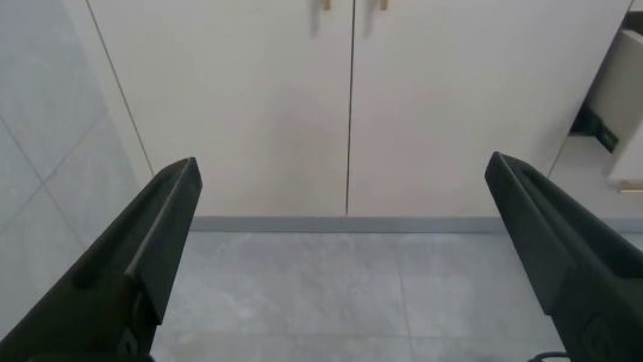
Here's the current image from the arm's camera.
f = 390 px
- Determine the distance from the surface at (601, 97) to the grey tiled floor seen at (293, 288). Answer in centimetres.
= 68.5
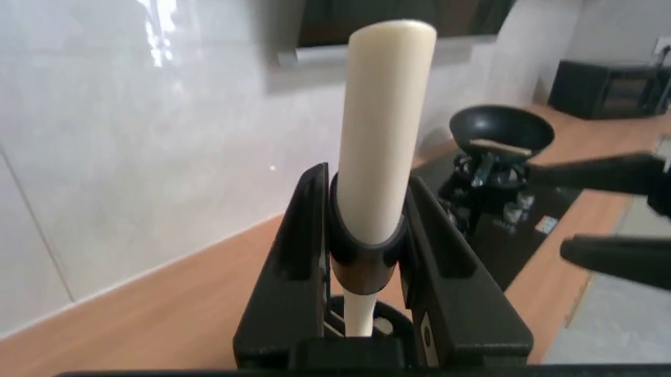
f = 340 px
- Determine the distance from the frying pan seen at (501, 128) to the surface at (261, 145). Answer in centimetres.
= 73.9
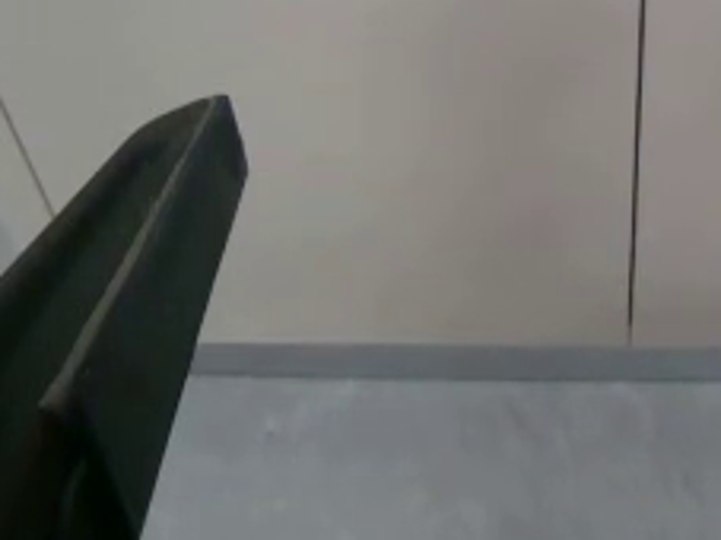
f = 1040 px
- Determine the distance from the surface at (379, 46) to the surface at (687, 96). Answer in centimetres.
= 18.6
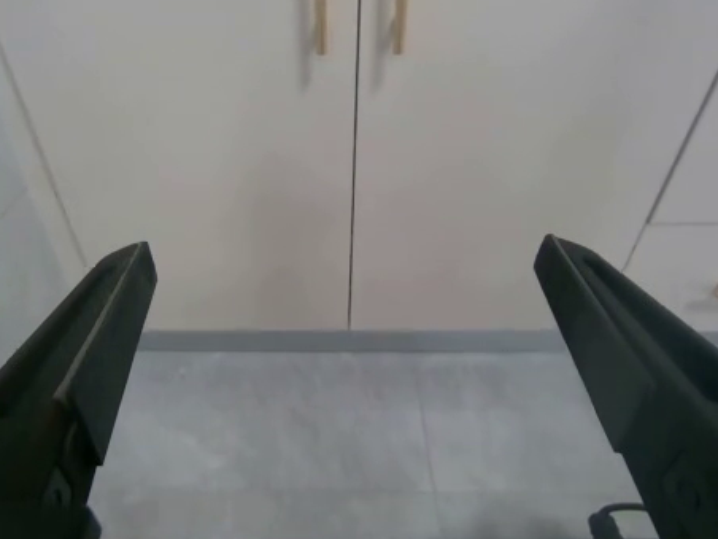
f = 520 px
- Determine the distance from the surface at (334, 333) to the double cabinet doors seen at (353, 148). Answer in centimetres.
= 39.4
